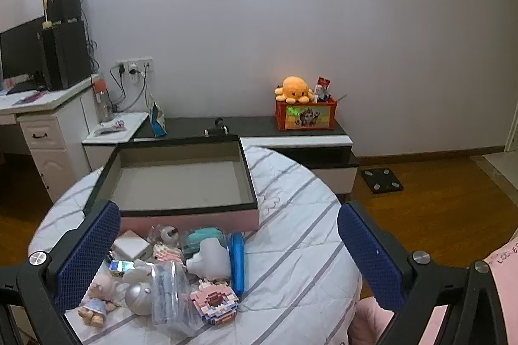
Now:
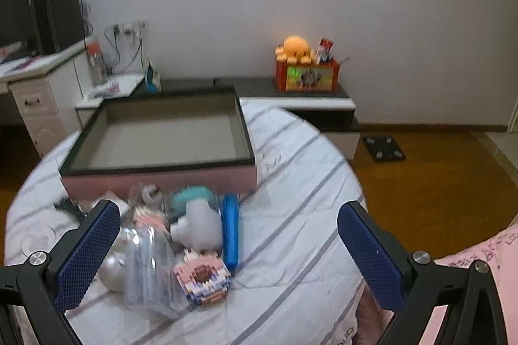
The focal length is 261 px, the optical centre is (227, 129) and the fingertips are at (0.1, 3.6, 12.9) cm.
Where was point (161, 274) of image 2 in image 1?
[181, 300]
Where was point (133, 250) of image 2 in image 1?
[156, 281]
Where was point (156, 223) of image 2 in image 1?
[175, 258]
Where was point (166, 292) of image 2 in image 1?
[185, 314]
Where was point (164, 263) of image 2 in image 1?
[183, 291]
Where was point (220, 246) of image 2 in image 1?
[229, 276]
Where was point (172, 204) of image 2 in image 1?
[187, 242]
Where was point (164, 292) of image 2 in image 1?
[183, 314]
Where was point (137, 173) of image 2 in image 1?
[154, 215]
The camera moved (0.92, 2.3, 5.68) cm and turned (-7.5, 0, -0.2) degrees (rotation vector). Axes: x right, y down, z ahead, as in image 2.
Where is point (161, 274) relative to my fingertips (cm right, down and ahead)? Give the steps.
In image 1: (181, 300)
Lens distortion: significant, but it mostly cancels in the depth
With the camera's turn undone = (181, 300) rotated by (7.5, 0, 0.2) degrees = (184, 255)
Parallax in x = 184 - 161 = 23 px
Pixels from centre = 184 - 227 = -43 px
Depth = (focal length × move right - pixels from centre × move ahead) / parallax = (261 × 0.92 - (-43) × 5.68) / 23 = (240.12 - (-244.24)) / 23 = 484.36 / 23 = 21.1 cm
Right of the camera ≈ -6.1 cm
Down from the camera ≈ 13.5 cm
From the fingertips = (right, down, depth) - fingertips = (-6.1, 13.5, 21.1) - (0.1, 3.6, 12.9) = (-6.2, 9.9, 8.2) cm
Between the fingers? no
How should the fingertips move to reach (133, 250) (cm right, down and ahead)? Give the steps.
In image 1: (156, 281)
Lens distortion: significant, but it mostly cancels in the depth
With the camera's turn undone = (156, 281) rotated by (7.5, 0, 0.2) degrees = (160, 238)
Parallax in x = 160 - 133 = 27 px
Pixels from centre = 160 - 227 = -67 px
Depth = (focal length × move right - pixels from centre × move ahead) / parallax = (261 × 0.92 - (-67) × 5.68) / 27 = (240.12 - (-380.56)) / 27 = 620.68 / 27 = 23.0 cm
Right of the camera ≈ -9.4 cm
Down from the camera ≈ 12.1 cm
From the fingertips = (right, down, depth) - fingertips = (-9.4, 12.1, 23.0) - (0.1, 3.6, 12.9) = (-9.5, 8.5, 10.1) cm
Between the fingers? no
